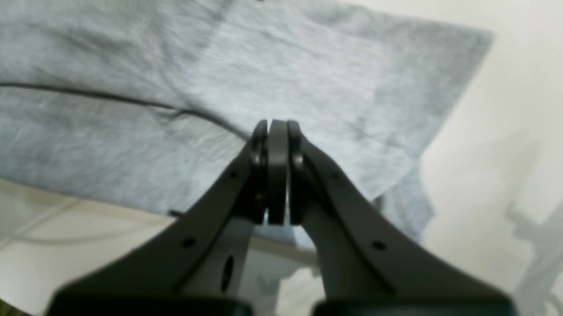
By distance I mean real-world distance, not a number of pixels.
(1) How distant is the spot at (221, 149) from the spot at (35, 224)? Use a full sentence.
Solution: The real-world distance between the spot at (35, 224) and the spot at (221, 149) is approximately 9.2 cm.
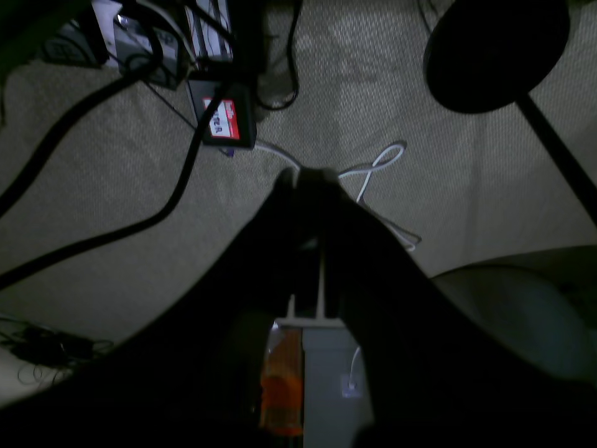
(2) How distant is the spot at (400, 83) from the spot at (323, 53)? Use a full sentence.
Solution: The real-world distance between the spot at (323, 53) and the spot at (400, 83) is approximately 15.1 cm.
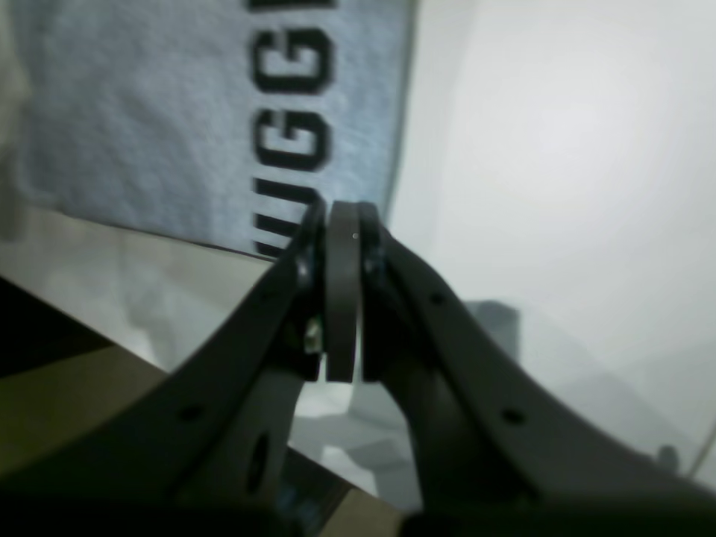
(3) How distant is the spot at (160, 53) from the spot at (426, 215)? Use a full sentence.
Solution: The real-world distance between the spot at (426, 215) and the spot at (160, 53) is approximately 16.3 cm.
